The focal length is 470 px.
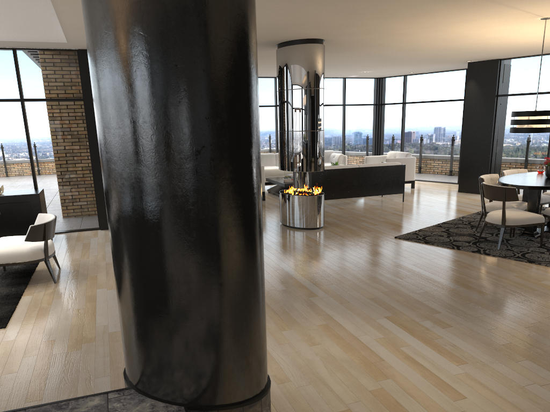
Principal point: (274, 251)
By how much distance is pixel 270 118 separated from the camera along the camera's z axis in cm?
1234

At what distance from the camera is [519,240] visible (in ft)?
20.9

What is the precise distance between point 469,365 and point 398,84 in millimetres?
11039

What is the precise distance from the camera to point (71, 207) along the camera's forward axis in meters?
7.55

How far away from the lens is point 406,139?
1285cm

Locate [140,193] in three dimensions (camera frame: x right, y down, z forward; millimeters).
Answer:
(-627, -270, 2208)

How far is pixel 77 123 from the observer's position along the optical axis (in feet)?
23.9

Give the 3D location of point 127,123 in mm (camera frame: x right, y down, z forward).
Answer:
(-669, -578, 2143)

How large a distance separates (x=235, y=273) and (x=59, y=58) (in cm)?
634

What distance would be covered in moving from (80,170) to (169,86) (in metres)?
6.06

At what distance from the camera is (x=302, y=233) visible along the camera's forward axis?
23.4 ft

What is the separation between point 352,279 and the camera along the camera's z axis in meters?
5.01

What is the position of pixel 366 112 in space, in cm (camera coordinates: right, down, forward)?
(254, -386, 1321)

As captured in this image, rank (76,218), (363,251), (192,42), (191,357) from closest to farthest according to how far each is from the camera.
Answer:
(192,42) → (191,357) → (363,251) → (76,218)

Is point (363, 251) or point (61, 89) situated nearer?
point (363, 251)

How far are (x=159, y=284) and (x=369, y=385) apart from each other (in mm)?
1513

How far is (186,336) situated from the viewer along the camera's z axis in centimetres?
233

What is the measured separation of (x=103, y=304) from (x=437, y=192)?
328 inches

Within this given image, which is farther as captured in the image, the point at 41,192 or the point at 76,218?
the point at 76,218

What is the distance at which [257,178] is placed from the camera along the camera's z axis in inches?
88.9

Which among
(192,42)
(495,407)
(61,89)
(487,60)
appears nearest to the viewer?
(192,42)

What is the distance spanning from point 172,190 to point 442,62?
30.9 ft

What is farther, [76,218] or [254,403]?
[76,218]
